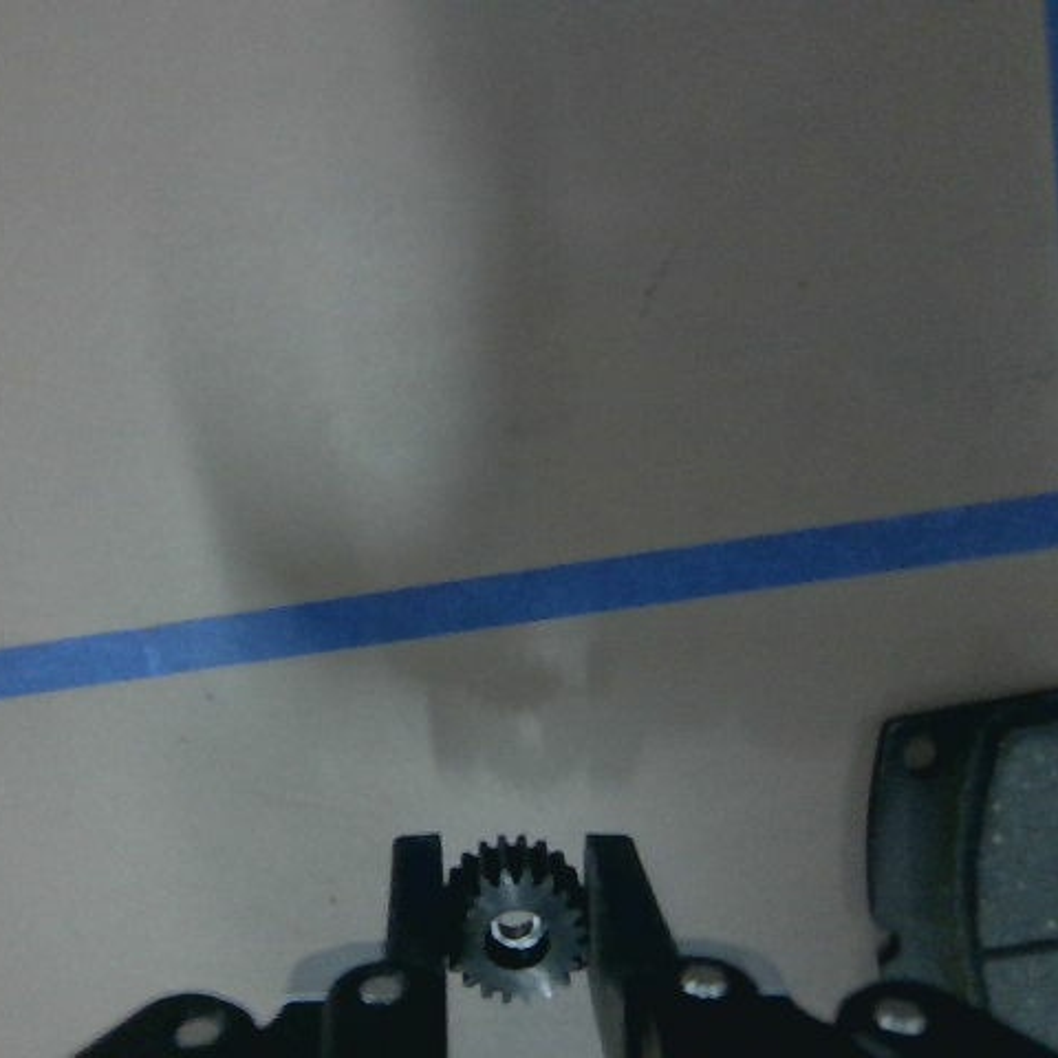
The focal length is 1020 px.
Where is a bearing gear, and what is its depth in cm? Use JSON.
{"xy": [519, 898], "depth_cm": 15.4}
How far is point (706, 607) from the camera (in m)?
0.182
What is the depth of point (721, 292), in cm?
16.8
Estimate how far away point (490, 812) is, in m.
0.196
